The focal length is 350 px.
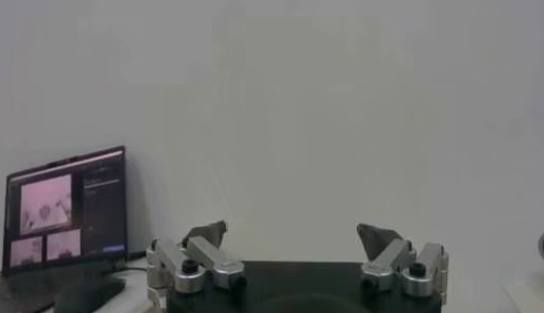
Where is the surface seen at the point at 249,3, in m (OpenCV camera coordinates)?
(-0.047, -0.317, 0.707)

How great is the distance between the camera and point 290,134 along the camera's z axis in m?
0.691

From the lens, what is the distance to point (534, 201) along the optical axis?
0.579 m

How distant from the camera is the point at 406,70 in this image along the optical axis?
625mm

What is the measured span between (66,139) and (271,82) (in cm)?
53.2

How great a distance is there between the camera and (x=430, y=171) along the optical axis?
623 mm

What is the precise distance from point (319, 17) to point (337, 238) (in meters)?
0.434

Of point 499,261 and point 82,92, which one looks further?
point 82,92

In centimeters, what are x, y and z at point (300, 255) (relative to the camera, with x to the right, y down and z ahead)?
(5.8, 19.7, 69.5)

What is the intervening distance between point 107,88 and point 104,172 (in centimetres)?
19.7

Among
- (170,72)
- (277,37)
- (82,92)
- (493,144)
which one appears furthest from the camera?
(82,92)

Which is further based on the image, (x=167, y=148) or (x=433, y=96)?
(x=167, y=148)

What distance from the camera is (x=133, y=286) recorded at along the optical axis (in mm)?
573

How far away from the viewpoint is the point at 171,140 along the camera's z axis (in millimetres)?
765

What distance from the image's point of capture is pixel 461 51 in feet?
1.961

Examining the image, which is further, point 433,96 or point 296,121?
point 296,121

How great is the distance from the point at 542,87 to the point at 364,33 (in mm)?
316

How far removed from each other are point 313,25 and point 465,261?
522 millimetres

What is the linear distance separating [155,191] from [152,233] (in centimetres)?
9.4

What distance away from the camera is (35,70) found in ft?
2.859

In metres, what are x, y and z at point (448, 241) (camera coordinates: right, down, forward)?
(0.321, 0.153, 0.621)

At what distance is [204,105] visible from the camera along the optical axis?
0.741m

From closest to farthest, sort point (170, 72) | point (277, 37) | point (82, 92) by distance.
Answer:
point (277, 37)
point (170, 72)
point (82, 92)
